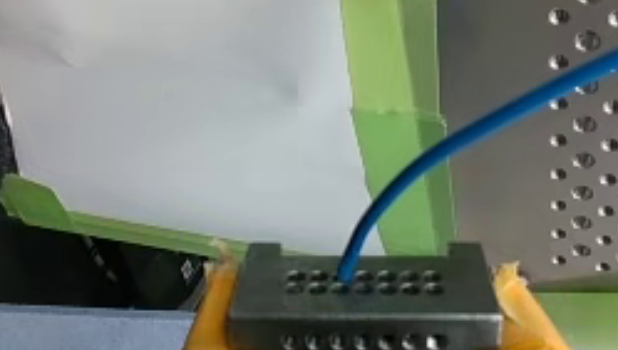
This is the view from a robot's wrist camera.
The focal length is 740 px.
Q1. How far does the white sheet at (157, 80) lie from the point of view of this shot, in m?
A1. Roughly 0.391 meters.

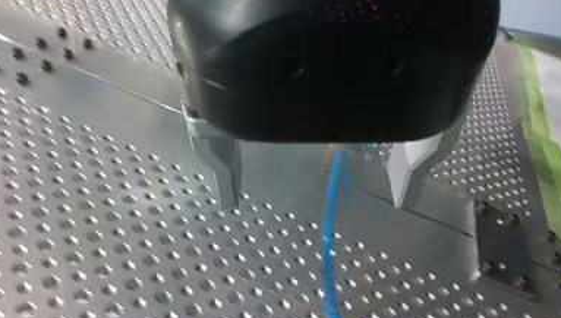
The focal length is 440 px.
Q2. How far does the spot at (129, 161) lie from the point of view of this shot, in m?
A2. Roughly 0.349 meters.

